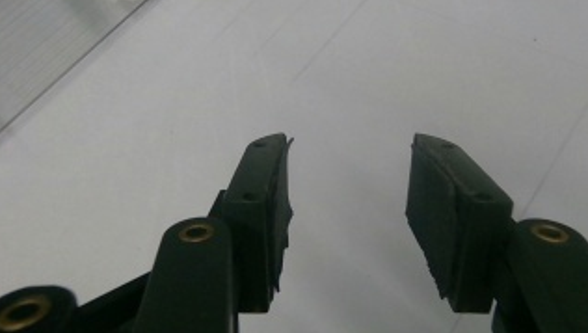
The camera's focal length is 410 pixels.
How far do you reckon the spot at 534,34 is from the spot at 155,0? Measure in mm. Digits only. 223
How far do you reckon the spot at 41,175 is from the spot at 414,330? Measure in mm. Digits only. 196
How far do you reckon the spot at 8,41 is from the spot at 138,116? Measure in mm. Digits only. 134
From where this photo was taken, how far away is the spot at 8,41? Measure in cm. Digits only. 27.7
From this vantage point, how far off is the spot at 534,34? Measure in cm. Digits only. 18.3
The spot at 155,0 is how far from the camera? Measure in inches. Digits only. 10.4
